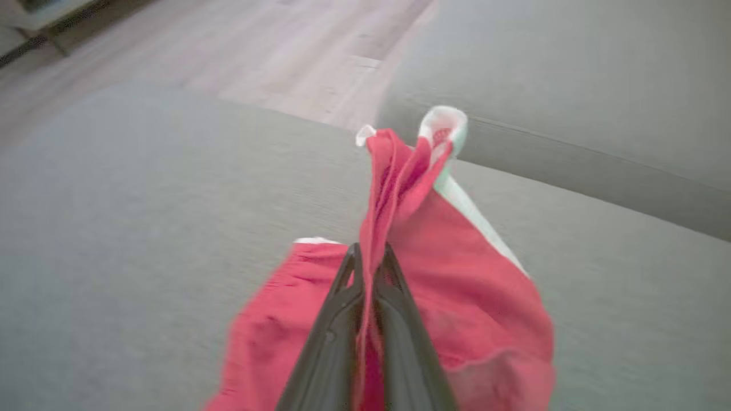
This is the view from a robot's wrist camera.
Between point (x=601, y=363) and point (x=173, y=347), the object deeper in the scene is point (x=173, y=347).
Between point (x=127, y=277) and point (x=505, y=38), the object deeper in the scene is point (x=505, y=38).
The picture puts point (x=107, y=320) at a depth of 8.2 inches.
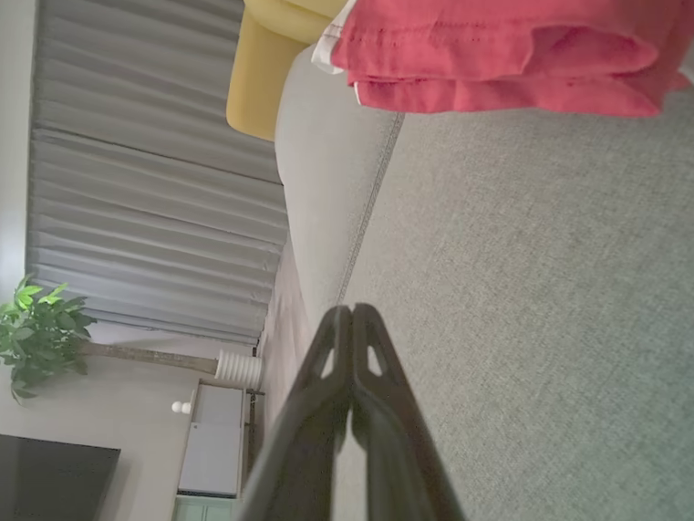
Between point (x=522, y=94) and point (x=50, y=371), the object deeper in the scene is point (x=50, y=371).
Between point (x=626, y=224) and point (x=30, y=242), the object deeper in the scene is point (x=30, y=242).
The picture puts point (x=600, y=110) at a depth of 5.2 inches.
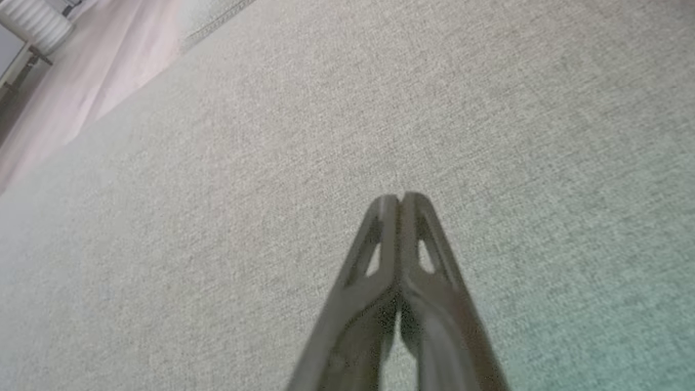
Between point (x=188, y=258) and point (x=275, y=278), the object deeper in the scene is point (x=188, y=258).
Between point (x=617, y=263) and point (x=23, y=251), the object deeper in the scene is point (x=23, y=251).
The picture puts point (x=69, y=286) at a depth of 11.5 inches.
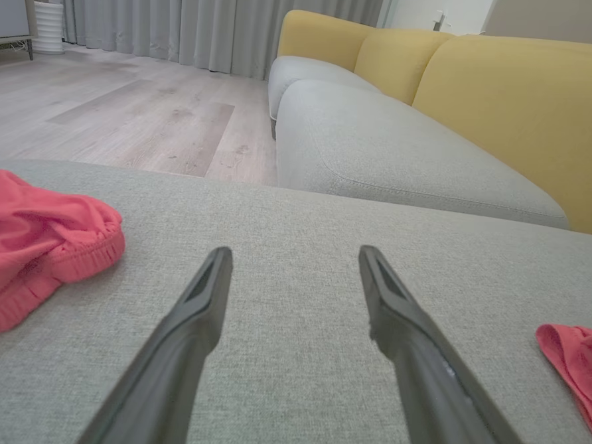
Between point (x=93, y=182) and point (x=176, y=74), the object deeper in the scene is point (x=176, y=74).
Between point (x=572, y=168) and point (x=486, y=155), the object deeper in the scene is point (x=486, y=155).
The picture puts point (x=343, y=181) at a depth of 22.6 inches.
